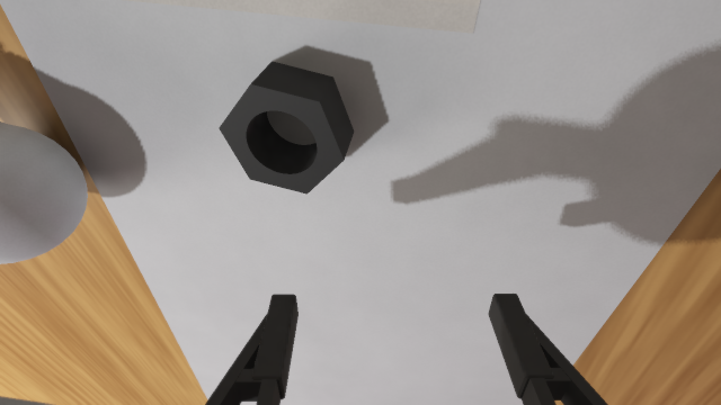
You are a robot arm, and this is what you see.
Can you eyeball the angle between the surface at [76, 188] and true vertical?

approx. 18 degrees

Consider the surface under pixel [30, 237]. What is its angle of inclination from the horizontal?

approx. 57 degrees

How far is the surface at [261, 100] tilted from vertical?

approx. 90 degrees

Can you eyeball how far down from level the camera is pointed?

approx. 49 degrees

